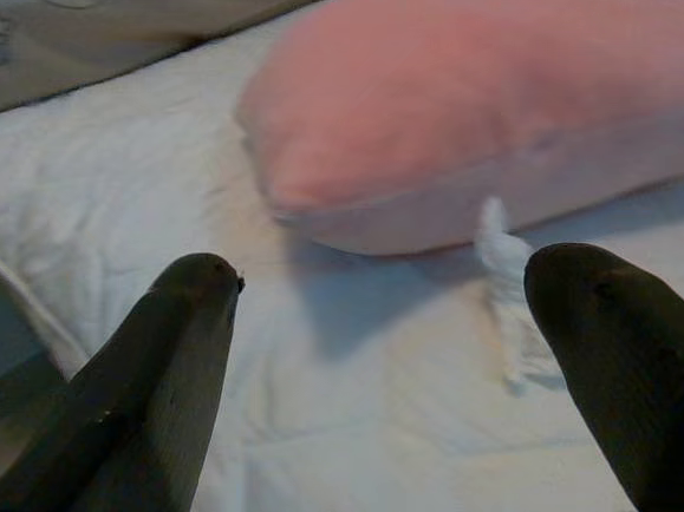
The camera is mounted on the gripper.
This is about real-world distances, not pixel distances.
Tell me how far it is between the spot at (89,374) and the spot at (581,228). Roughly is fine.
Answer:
33 centimeters
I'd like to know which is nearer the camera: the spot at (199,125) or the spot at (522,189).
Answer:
the spot at (522,189)
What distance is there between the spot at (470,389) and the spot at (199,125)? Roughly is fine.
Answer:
39 centimeters
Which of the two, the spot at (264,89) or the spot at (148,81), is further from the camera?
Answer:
the spot at (148,81)
